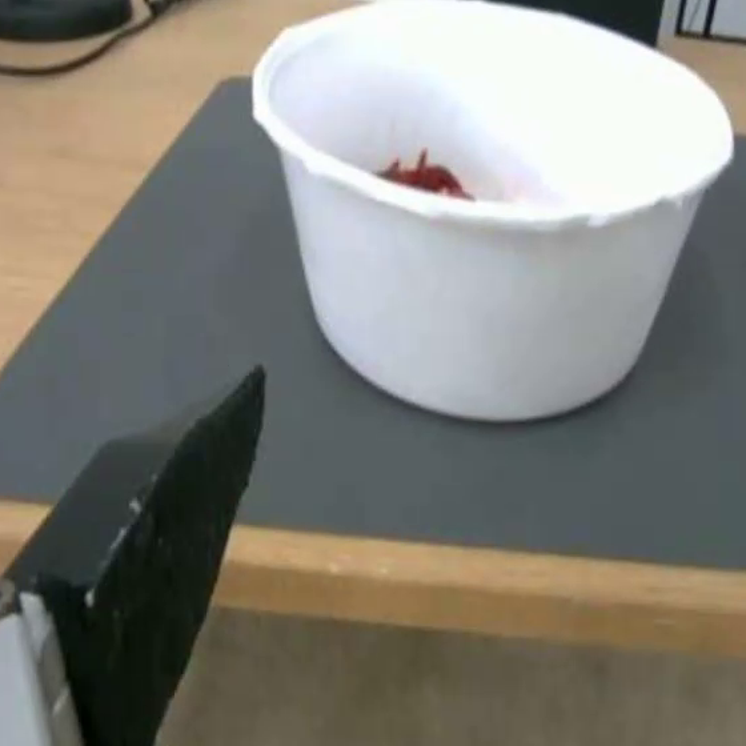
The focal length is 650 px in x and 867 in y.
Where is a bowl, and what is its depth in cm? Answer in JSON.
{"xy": [504, 305], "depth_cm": 25.8}
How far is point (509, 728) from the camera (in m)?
1.09
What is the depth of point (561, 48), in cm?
39.9
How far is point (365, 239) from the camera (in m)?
0.26
